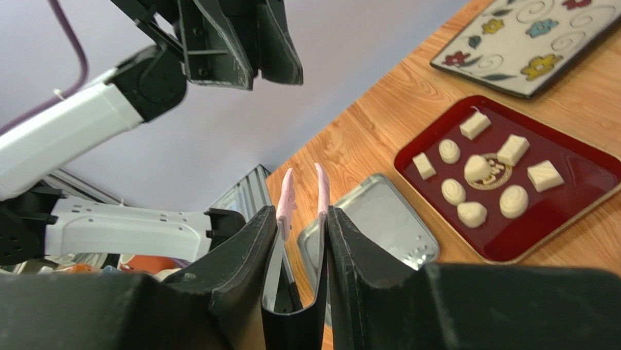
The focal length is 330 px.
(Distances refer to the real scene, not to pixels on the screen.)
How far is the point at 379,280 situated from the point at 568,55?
52.2cm

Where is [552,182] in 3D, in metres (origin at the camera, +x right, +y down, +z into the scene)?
(0.268, 0.008, 0.373)

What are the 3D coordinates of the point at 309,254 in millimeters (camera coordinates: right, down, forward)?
(-1, 131, 549)

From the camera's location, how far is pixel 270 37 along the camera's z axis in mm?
251

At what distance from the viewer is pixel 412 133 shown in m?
0.560

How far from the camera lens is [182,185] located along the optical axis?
31.47 inches

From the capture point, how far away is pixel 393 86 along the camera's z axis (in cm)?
66.2

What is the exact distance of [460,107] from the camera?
1.691 ft

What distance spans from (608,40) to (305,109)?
1.689 feet

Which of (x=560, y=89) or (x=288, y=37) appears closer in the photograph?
(x=288, y=37)

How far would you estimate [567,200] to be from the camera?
35.9 centimetres

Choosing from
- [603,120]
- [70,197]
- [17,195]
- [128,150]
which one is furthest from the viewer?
[128,150]

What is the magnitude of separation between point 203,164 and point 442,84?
21.19 inches

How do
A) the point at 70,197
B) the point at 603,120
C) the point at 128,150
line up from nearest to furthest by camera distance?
the point at 603,120 < the point at 70,197 < the point at 128,150

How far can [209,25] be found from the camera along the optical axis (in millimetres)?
246

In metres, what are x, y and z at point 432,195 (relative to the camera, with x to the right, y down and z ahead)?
(0.169, 0.028, 0.467)

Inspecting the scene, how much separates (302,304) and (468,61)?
473 mm

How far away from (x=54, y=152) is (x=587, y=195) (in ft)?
1.839

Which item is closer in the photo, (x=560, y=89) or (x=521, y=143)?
(x=521, y=143)

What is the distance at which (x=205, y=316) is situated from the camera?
0.049 meters

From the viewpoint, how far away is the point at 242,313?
0.070 metres

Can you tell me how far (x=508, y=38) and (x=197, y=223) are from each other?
55.8 cm

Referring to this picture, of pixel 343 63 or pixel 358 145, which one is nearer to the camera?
pixel 358 145
